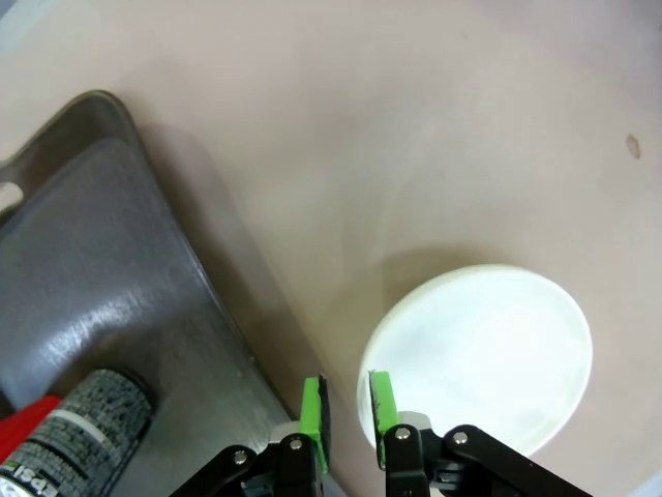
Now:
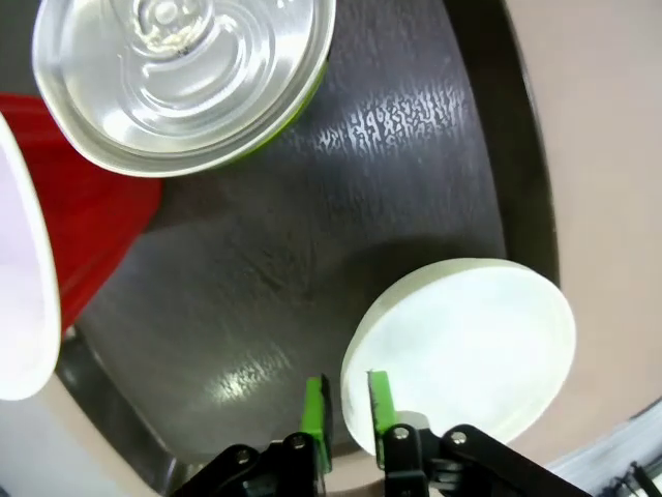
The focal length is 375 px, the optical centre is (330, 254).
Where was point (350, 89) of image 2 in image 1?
[178, 398]
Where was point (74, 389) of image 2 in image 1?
out of view
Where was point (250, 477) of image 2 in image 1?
on the gripper
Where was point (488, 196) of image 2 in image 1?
hidden
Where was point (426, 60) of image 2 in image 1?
[223, 377]
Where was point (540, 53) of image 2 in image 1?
[334, 343]
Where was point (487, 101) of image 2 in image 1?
[279, 402]
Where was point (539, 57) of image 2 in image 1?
[333, 348]
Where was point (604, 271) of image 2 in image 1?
hidden
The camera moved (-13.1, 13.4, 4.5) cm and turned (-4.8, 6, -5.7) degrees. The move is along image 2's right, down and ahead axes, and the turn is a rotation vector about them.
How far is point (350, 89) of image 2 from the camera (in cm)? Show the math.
Same point in image 1: (178, 398)
Lens distortion: too large to triangulate
Estimated depth ≈ 15.6 cm
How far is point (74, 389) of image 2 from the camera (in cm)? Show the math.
Same point in image 1: out of view, so can't triangulate
Estimated depth ≈ 18.9 cm
